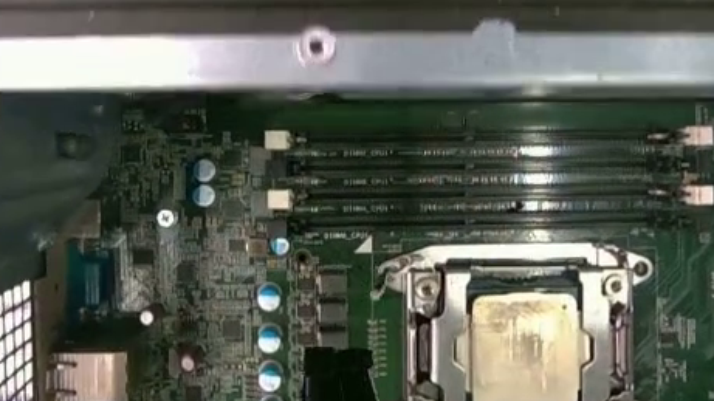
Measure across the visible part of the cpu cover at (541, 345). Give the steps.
Physical size: about 8.2 cm
Edge pixels: (406, 345), (631, 345)
Apparent size = 631 - 406 = 225 px
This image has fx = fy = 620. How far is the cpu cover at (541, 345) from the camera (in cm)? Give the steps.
Depth = focal length * physical size / apparent size = 620 * 8.2 / 225 = 22.6 cm
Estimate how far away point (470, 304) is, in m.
0.221
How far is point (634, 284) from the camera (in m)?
0.228
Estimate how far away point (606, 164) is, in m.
0.226
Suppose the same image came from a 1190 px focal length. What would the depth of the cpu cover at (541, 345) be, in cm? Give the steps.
Depth = focal length * physical size / apparent size = 1190 * 8.2 / 225 = 43.4 cm
